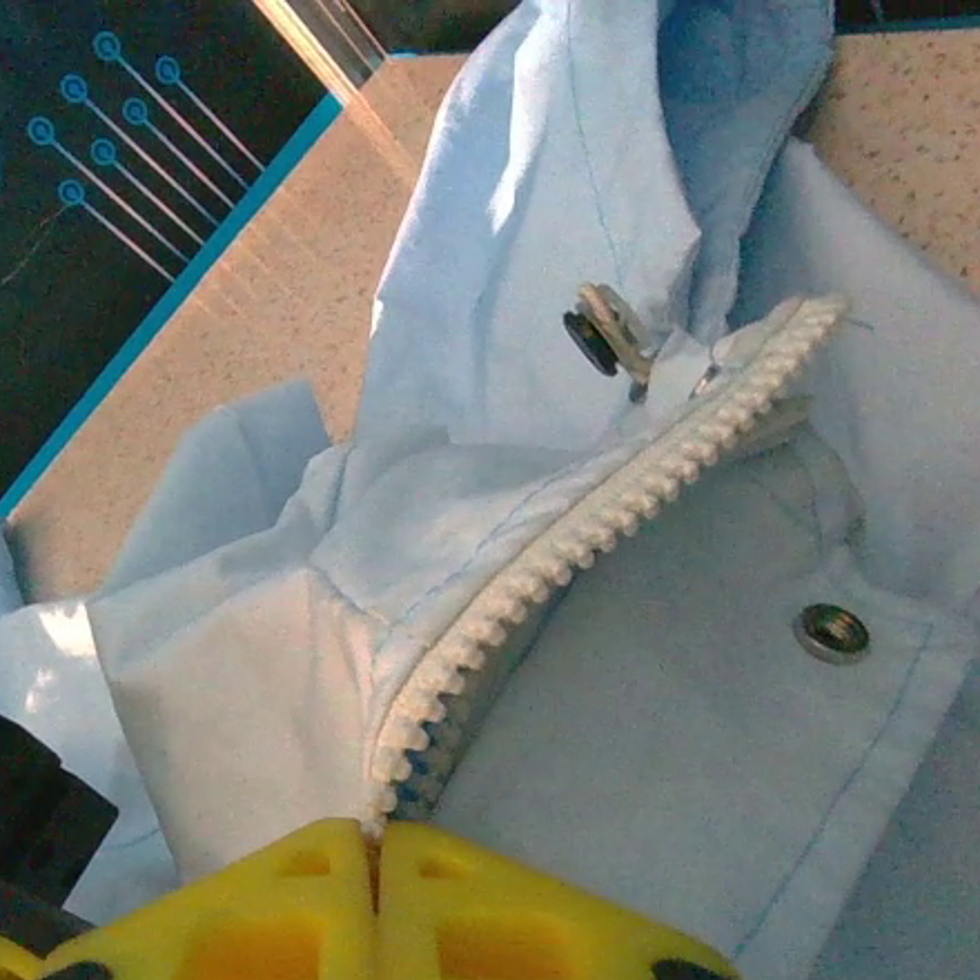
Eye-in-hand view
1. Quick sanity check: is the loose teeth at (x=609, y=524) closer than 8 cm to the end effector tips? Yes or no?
Yes
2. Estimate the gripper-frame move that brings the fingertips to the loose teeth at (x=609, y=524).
2.7 cm to the right; 2.9 cm up; 2.4 cm forward
